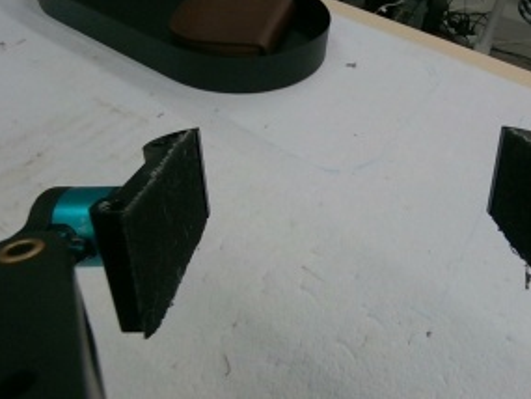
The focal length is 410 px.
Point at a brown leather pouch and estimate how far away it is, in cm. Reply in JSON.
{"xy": [230, 21], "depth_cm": 31.6}
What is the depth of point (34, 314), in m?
0.054
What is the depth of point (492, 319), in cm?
19.2
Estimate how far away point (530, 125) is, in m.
0.309
